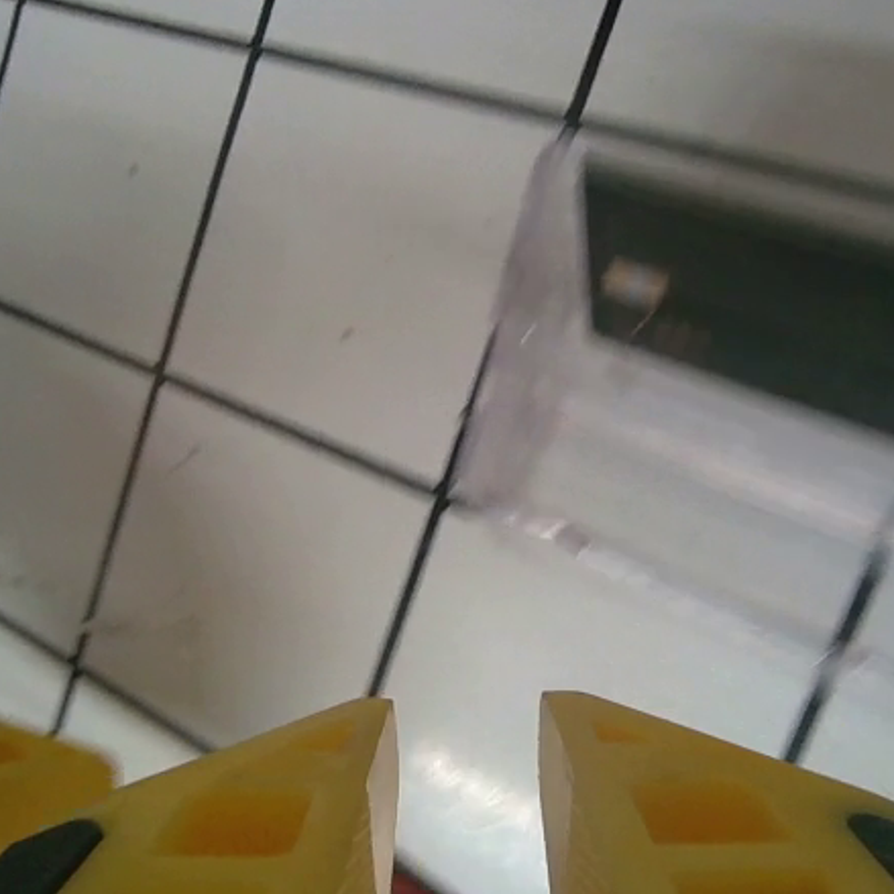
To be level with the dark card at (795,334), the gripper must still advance 7.0 centimetres.
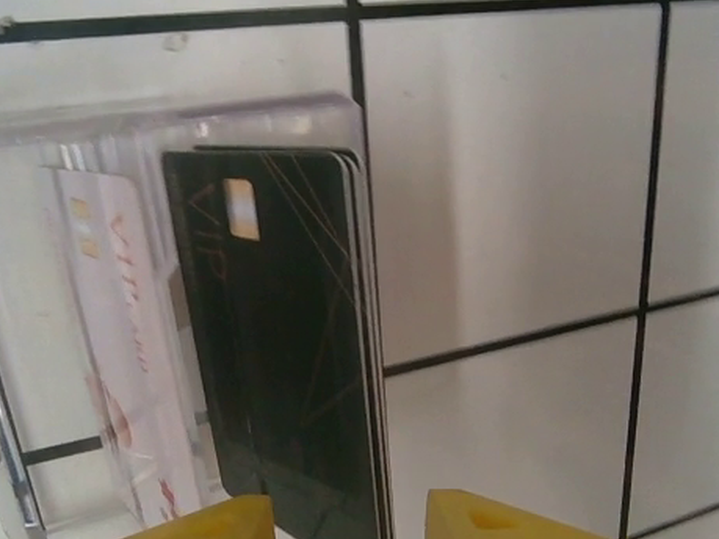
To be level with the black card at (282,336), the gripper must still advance 3.4 centimetres.
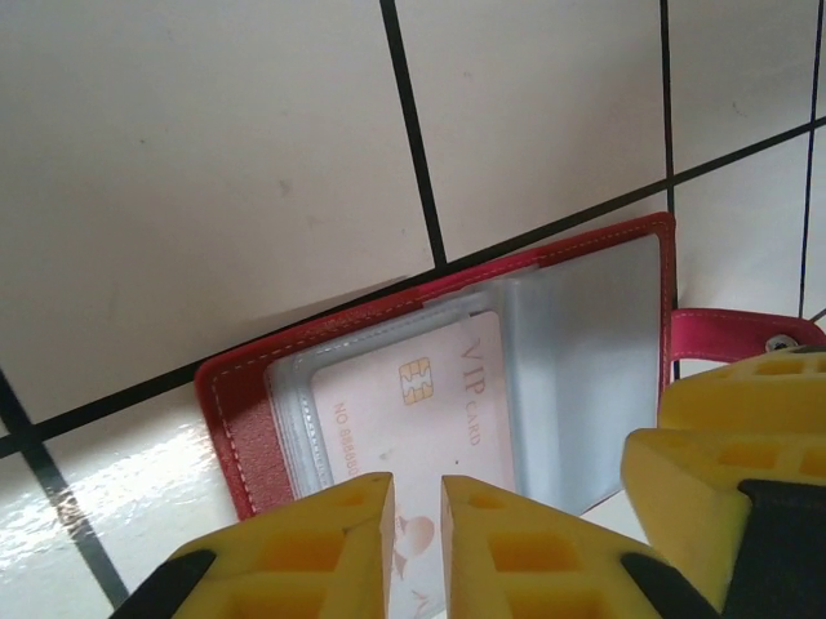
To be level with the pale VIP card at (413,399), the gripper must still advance 4.0 centimetres.
